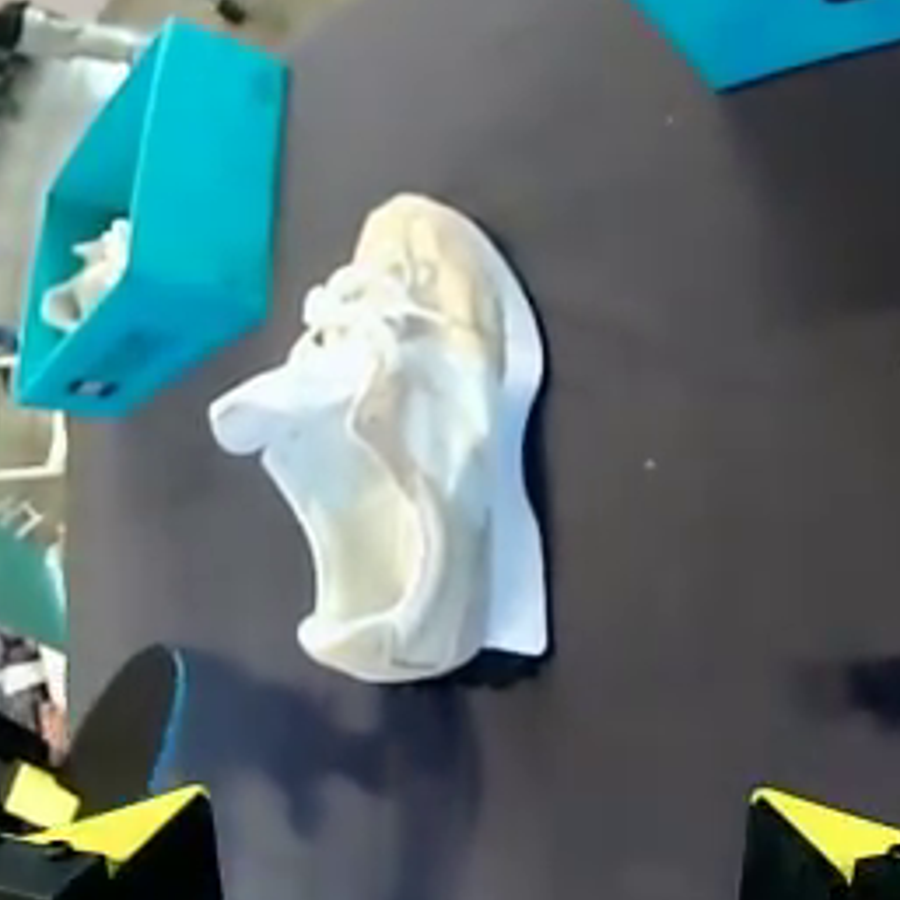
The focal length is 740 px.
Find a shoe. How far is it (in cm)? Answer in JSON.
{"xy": [383, 428], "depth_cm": 33.3}
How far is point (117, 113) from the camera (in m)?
0.64
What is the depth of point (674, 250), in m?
0.35
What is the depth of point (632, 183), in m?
0.36
